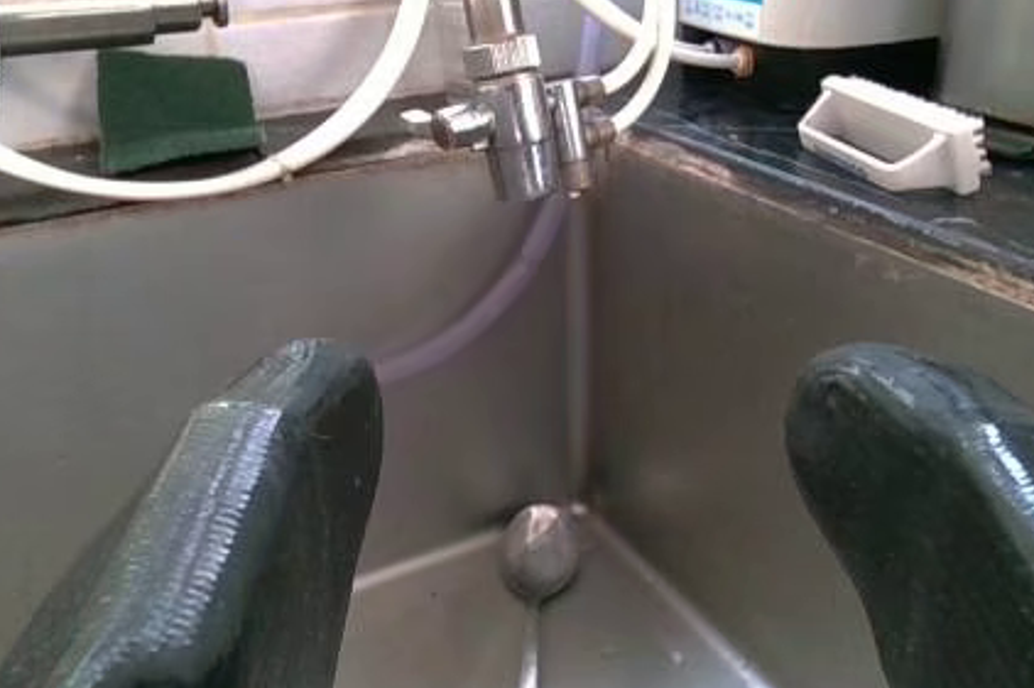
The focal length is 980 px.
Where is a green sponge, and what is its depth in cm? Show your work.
Location: (165, 108)
Endpoints: (99, 111), (253, 111)
Size in pixels = 253 - 99 = 154 px
Actual size ≈ 6.0 cm
Depth = focal length * actual size / size in pixels = 980 * 6.0 / 154 = 38.2 cm
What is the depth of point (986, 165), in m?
0.328
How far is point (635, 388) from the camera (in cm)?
46.1
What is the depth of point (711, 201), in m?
0.383
